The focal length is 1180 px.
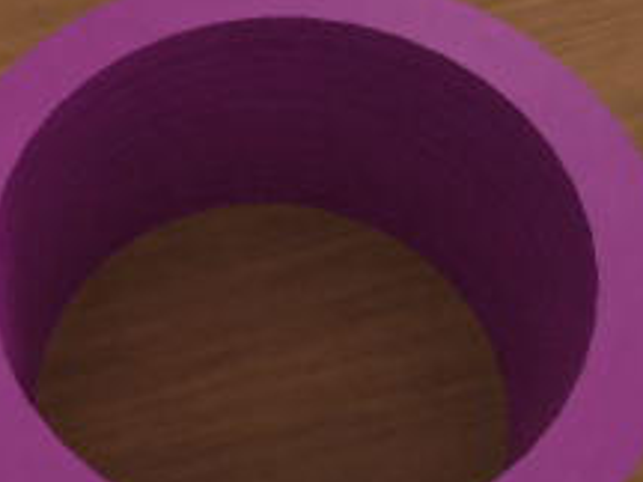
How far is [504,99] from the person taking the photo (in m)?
0.17

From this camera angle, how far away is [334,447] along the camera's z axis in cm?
18.8

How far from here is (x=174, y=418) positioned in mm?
188

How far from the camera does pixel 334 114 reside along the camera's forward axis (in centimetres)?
18.8
